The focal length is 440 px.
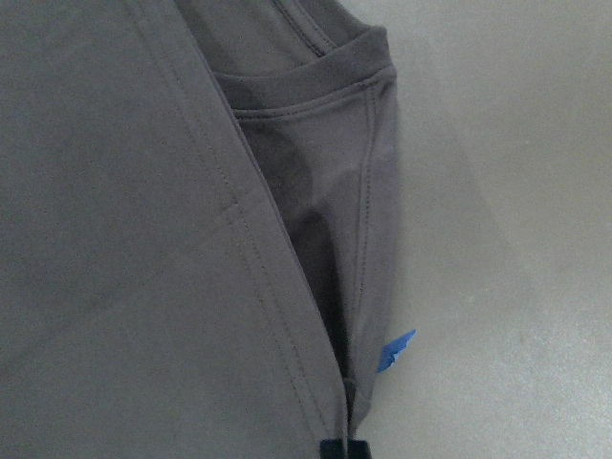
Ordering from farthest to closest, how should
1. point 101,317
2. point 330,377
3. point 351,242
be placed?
1. point 101,317
2. point 351,242
3. point 330,377

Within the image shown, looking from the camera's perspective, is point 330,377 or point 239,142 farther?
point 239,142

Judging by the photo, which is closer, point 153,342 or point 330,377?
point 330,377

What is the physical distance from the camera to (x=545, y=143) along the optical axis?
0.208m

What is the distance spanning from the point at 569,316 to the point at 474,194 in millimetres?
73

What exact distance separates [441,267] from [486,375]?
56 millimetres

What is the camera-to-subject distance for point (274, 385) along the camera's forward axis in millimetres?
191

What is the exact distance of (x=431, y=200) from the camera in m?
0.211

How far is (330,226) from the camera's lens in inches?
8.15

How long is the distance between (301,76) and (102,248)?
0.435 feet

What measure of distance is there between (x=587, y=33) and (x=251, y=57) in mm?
159

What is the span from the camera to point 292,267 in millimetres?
192

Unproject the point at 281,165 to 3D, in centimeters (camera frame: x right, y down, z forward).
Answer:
(-1.2, -3.0, 21.5)

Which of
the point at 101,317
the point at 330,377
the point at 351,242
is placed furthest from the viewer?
the point at 101,317

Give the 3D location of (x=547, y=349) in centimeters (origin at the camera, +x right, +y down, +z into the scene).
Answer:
(11.4, 5.8, 20.9)

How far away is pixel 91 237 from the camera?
0.229 meters

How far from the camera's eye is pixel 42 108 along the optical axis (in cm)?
23.0

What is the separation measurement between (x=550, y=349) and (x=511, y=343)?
0.061 ft

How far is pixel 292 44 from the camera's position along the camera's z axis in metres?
0.212

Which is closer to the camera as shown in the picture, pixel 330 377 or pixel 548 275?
pixel 330 377

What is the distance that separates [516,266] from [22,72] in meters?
0.268

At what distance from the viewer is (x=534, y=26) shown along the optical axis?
20.7cm

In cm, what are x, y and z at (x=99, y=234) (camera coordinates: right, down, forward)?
(-10.7, 0.3, 22.8)
